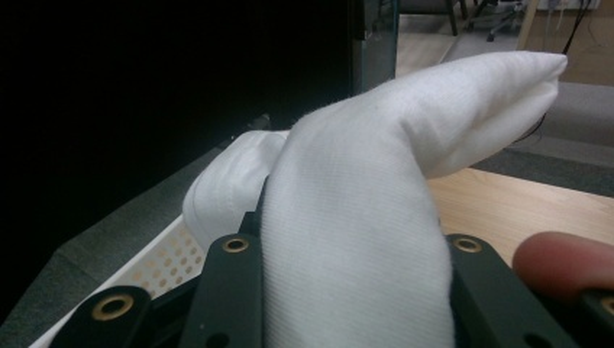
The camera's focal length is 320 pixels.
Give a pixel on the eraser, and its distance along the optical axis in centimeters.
I don't see an eraser.

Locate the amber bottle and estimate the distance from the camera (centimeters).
I don't see an amber bottle.

